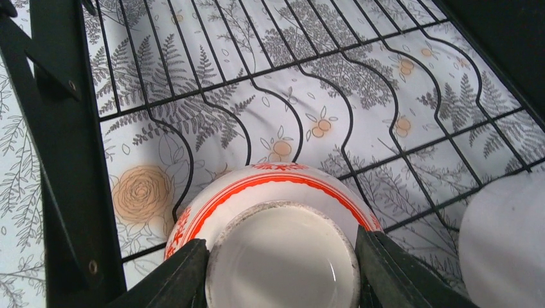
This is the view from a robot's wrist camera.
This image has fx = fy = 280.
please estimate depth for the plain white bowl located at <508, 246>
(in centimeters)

Somewhere near 12.6 cm.

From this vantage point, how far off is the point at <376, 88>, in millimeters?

Roughly 221 mm.

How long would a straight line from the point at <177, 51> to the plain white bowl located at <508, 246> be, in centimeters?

Close to 25.1 cm.

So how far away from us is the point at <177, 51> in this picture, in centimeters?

22.9 cm.

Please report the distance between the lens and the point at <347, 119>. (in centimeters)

Somewhere near 20.8 cm.

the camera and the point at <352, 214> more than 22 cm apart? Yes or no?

No

